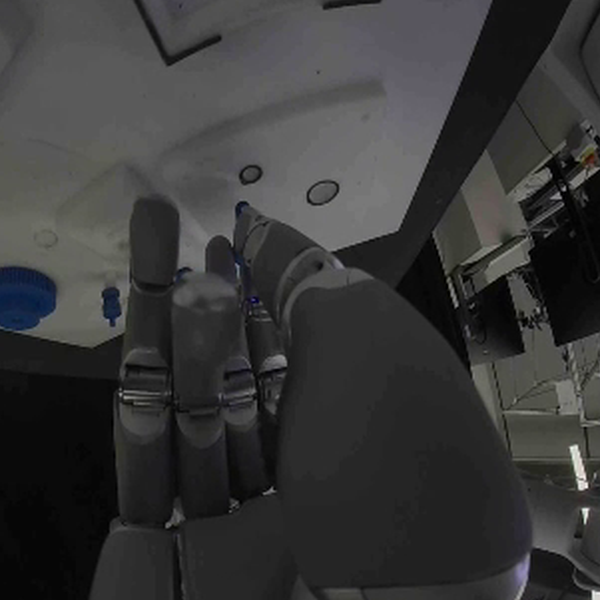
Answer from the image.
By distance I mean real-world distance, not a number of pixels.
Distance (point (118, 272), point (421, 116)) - 21.8 cm
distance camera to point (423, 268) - 136.8 cm
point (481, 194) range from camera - 127.7 cm
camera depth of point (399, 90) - 11.6 cm
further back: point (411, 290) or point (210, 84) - point (411, 290)
